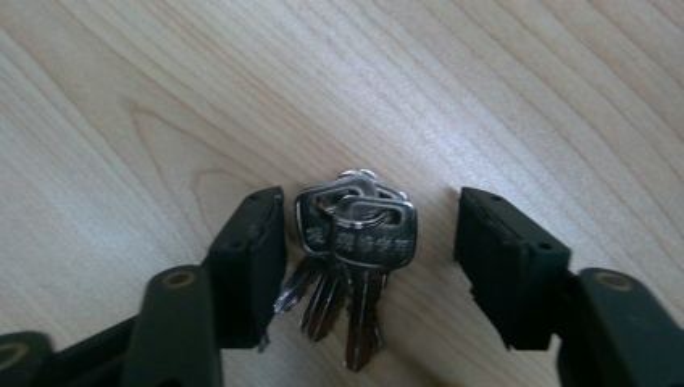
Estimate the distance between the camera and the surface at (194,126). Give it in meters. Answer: The surface at (194,126) sits about 0.108 meters away.
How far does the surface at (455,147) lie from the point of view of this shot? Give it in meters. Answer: That's 0.108 meters.
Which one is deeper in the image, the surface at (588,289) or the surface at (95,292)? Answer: Looks like the surface at (95,292).
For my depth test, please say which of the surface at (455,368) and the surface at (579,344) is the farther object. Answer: The surface at (455,368), by depth.
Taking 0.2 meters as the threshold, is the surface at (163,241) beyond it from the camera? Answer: no
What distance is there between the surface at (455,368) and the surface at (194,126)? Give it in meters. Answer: The distance is about 0.111 meters.
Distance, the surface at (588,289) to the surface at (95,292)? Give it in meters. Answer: My estimate is 0.131 meters.
